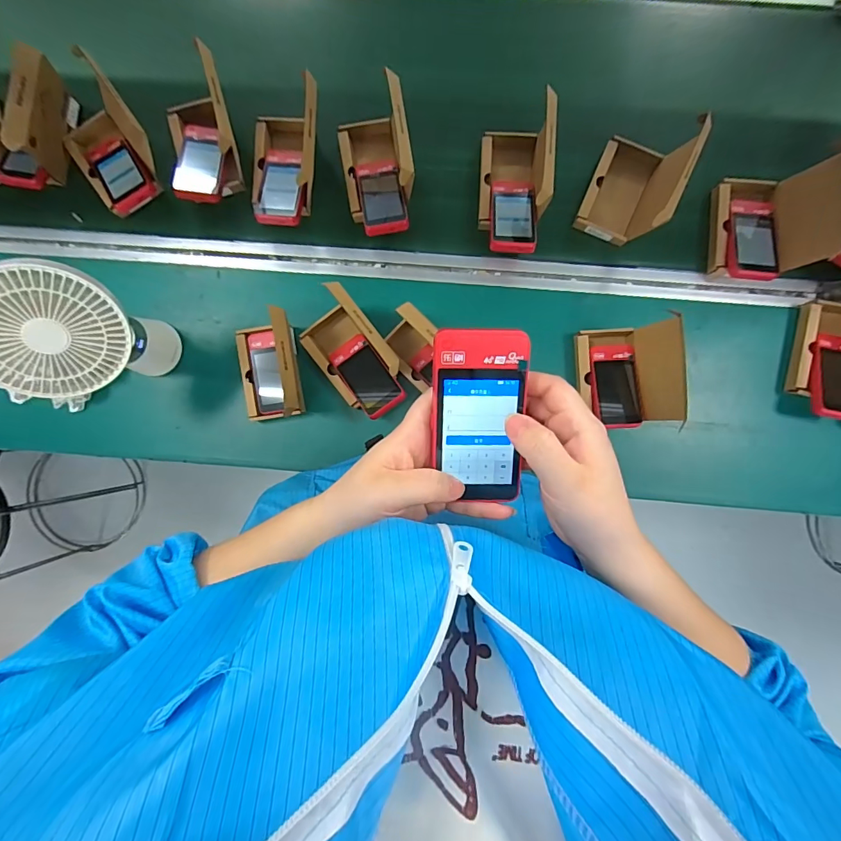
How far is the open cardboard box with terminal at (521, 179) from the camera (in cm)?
64.0
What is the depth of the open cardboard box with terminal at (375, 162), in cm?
63.7
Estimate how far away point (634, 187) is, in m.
0.590
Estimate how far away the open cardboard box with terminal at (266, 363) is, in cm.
60.3
